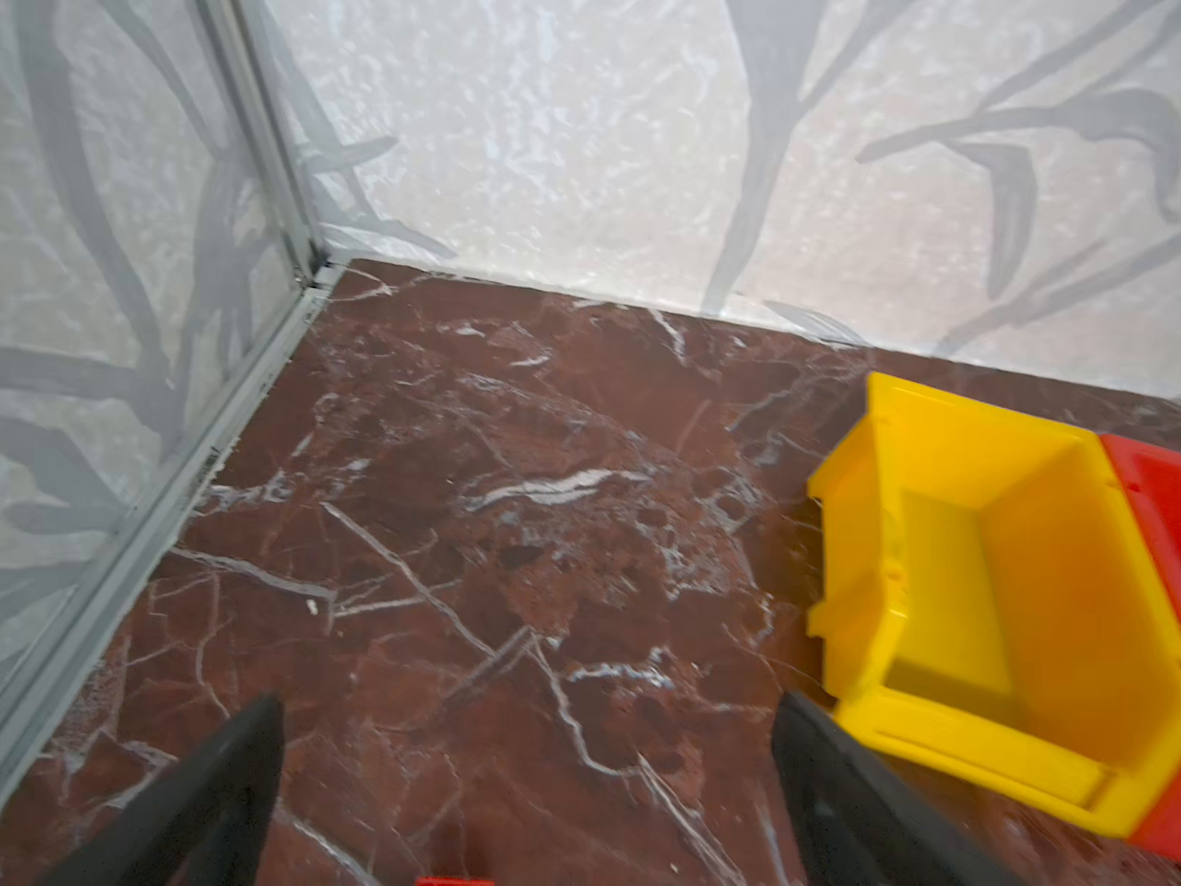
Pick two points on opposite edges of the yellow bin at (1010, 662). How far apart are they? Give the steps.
Actual size ≈ 18.9 cm
Opposite edges: (946, 771), (1075, 427)
Size in pixels = sqrt((1075 - 946)^2 + (771 - 427)^2) = 367 px
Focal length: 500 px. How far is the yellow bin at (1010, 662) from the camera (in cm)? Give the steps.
Distance = focal length * actual size / size in pixels = 500 * 18.9 / 367 = 25.7 cm
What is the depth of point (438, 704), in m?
0.258
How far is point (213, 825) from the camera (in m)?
0.076
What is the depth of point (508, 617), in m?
0.284
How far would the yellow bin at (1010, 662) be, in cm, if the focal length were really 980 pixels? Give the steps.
Distance = focal length * actual size / size in pixels = 980 * 18.9 / 367 = 50.5 cm
